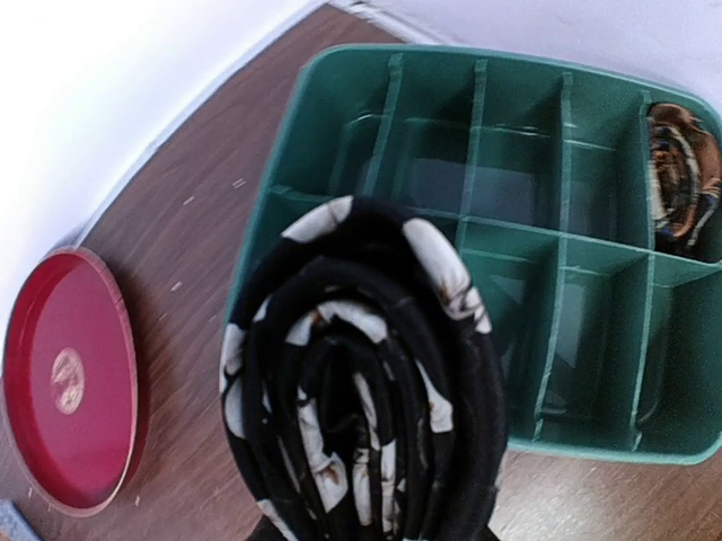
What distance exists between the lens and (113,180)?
1.281 feet

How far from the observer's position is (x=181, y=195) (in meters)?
0.352

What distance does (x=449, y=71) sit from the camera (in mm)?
239

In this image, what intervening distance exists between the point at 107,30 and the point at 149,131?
0.138 metres

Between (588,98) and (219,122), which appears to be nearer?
(588,98)

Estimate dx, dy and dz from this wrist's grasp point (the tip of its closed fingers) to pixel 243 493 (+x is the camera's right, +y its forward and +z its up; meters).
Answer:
(-0.104, 0.177, -0.132)

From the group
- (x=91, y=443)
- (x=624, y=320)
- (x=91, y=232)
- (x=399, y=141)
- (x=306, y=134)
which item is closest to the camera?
(x=624, y=320)

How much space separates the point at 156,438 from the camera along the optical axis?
297mm

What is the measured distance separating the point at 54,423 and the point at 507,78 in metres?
0.575

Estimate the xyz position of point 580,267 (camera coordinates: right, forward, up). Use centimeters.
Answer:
(15.0, 24.0, 0.0)

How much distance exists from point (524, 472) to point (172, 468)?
0.297m

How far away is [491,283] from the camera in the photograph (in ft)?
0.849

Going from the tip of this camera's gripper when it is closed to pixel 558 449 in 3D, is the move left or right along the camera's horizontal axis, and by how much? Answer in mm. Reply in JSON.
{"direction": "right", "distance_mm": 92}

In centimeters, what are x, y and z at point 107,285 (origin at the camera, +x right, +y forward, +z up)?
(-24.9, 31.2, -1.7)

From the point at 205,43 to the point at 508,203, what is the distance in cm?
36.1

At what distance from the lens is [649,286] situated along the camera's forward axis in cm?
17.9

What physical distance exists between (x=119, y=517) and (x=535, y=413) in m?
0.412

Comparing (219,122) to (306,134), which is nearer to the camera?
(306,134)

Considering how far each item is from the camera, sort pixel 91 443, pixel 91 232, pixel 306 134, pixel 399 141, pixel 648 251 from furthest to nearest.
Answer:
pixel 91 232
pixel 91 443
pixel 399 141
pixel 306 134
pixel 648 251

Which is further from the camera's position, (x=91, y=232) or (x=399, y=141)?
(x=91, y=232)

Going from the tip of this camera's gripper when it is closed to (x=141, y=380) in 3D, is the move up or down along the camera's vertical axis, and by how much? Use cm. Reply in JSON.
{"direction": "down", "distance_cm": 4.9}

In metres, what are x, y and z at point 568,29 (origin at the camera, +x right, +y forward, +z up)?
(0.169, 0.248, 0.199)

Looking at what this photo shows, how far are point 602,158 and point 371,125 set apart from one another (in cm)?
19.4

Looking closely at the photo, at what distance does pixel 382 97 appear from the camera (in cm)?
28.4

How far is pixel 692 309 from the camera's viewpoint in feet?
0.647

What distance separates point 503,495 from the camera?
0.749 ft

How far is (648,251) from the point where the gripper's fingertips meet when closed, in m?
0.196
